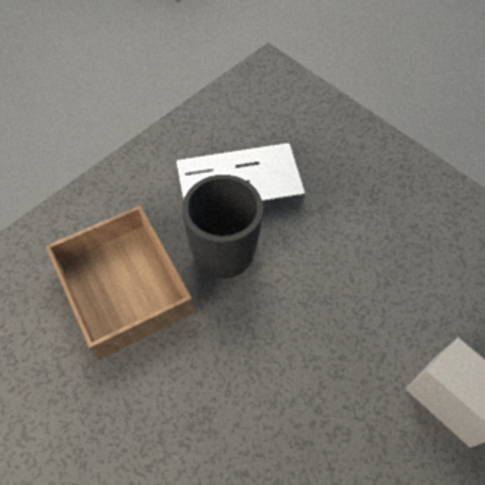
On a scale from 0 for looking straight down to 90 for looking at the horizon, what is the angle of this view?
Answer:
31 degrees.
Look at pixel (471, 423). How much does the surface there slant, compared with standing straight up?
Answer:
0 degrees.
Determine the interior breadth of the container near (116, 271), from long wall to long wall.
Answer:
8.8 cm.
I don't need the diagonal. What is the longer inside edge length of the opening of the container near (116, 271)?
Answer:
10.4 cm.
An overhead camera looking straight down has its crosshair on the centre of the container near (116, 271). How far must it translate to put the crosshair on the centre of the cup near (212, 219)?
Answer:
10.2 cm.
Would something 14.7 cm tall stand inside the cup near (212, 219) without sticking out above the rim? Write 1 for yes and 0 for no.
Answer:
0
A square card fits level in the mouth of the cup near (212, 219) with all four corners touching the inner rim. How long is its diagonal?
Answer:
5.9 cm.
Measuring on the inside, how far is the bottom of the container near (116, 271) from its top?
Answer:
3.1 cm.
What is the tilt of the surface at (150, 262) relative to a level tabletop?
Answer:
1 degree.
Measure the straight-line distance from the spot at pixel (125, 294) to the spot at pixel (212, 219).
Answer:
10.9 cm.
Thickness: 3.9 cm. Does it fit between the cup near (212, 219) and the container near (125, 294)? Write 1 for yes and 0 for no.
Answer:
0
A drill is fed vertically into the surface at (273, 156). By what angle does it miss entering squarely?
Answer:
0 degrees.
